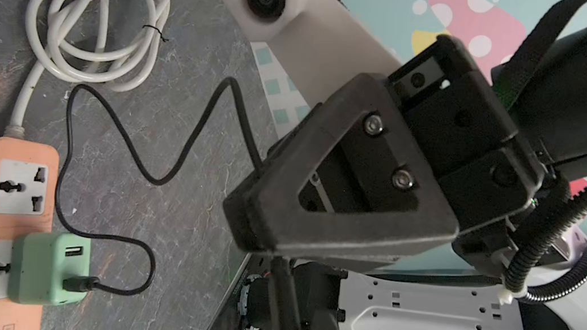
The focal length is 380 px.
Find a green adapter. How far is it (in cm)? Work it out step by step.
Location: (51, 258)
Edges: (9, 268), (89, 268)
Apparent size = 89 - 9 = 80 px
Real size ≈ 5.2 cm
Depth = focal length × real size / apparent size = 380 × 5.2 / 80 = 24.7 cm
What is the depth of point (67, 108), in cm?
33.3
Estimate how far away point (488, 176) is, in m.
0.14
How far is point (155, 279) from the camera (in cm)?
40.0
